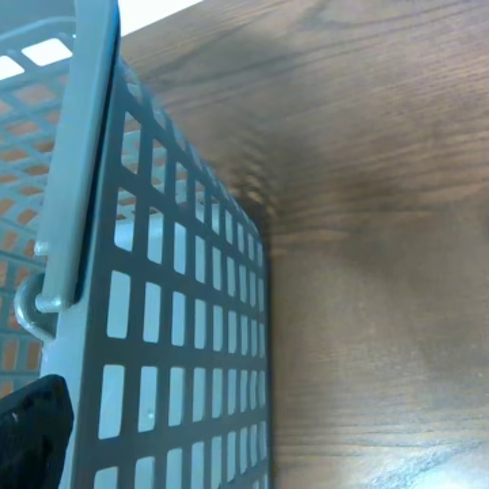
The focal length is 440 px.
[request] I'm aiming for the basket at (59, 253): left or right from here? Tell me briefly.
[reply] For the basket at (59, 253), it's left.
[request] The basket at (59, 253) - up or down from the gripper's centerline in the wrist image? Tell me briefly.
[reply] That's a move up.
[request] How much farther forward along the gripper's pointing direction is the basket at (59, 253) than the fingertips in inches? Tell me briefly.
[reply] The basket at (59, 253) is 1.7 inches ahead.
